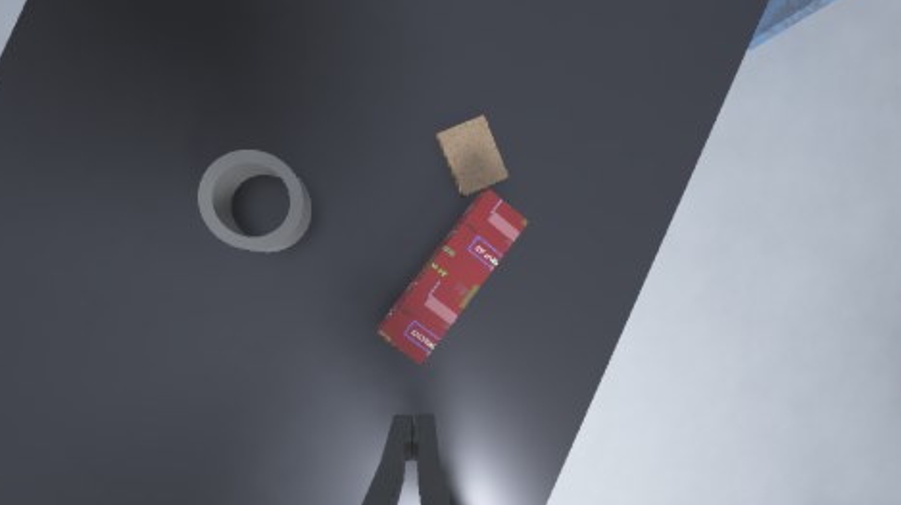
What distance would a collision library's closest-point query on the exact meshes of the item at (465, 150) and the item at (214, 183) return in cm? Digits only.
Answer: 17
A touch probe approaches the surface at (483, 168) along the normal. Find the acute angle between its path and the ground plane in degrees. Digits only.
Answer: 90
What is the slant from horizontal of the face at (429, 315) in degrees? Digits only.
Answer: 0
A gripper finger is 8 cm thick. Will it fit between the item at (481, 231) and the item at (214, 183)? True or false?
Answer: True
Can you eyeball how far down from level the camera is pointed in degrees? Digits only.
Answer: 79
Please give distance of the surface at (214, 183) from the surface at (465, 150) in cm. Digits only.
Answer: 28
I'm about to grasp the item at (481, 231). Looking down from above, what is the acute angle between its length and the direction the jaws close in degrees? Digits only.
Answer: 52
